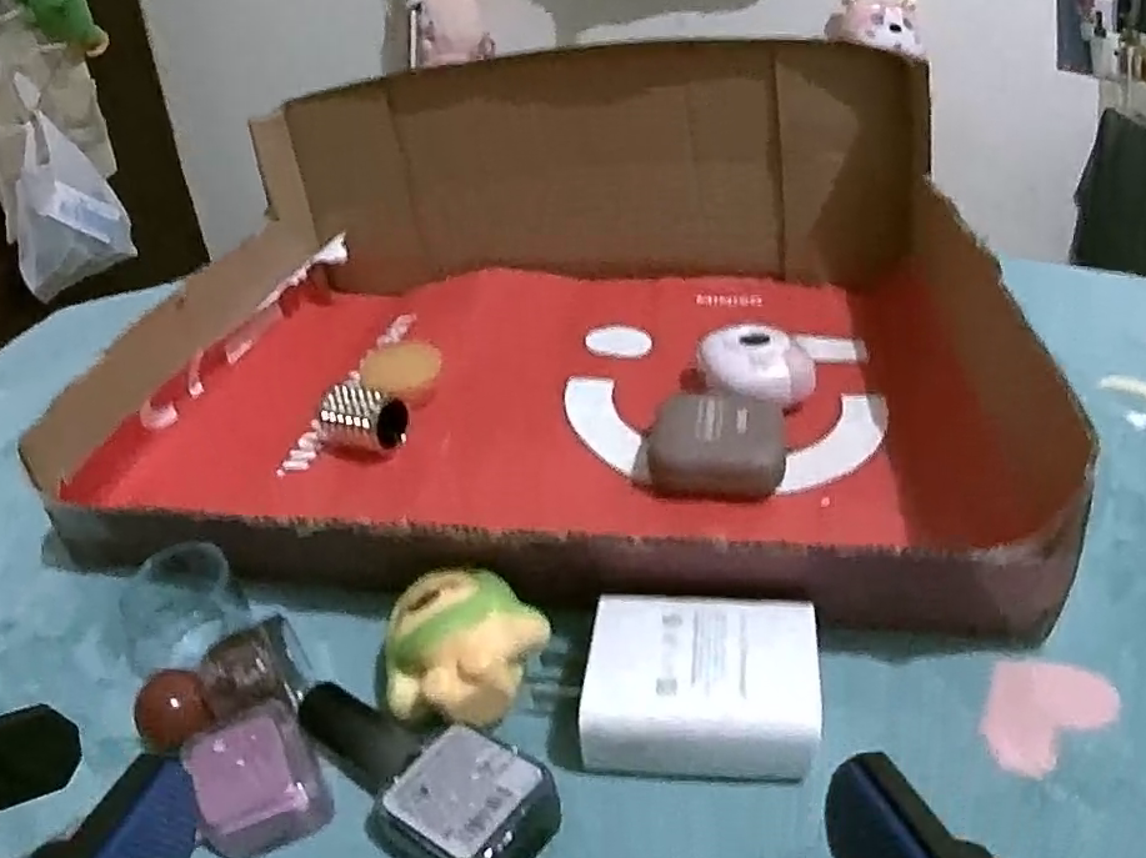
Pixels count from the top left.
On a slide of this picture viewed from its printed side, which way from the white charger is the purple nail-polish bottle at pixel column 259, row 782, left or right?
=> left
Would sliding the white charger a little leftward in the image bring it nearer to the purple nail-polish bottle at pixel column 259, row 782?
=> yes
Would the box at pixel column 759, row 179 appear on the right or left if this photo were shown unmirrored?
=> right
